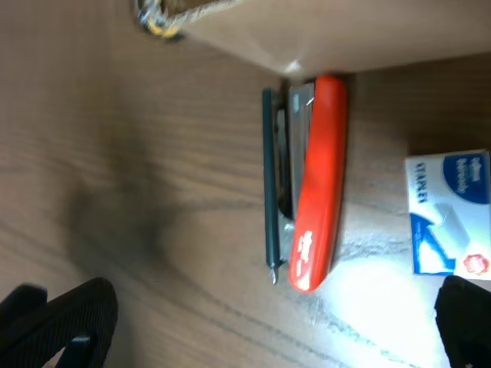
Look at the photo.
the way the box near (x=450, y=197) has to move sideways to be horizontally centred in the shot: left.
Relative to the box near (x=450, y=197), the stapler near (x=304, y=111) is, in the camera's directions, 5.7 cm left, 3.9 cm up and 2.1 cm forward.
